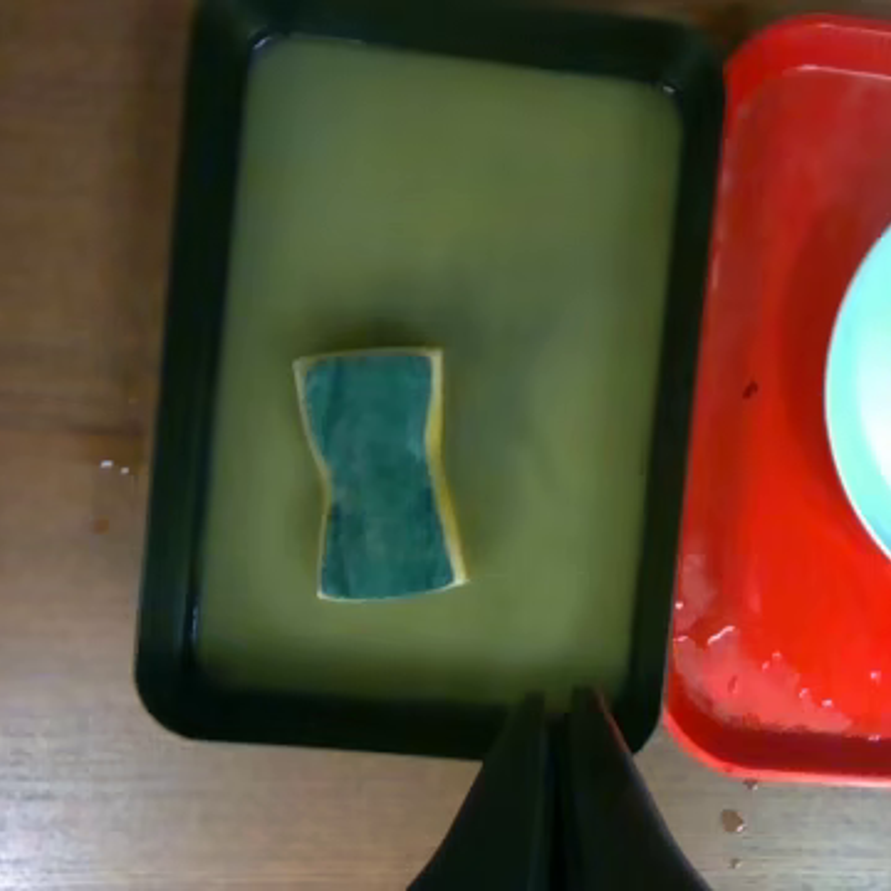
Suppose you trimmed away the right half of the picture. Would most of the red tray @ (847,681) remain? no
To bring the sponge within the gripper's grasp, should the gripper travel toward the camera image's left side? yes
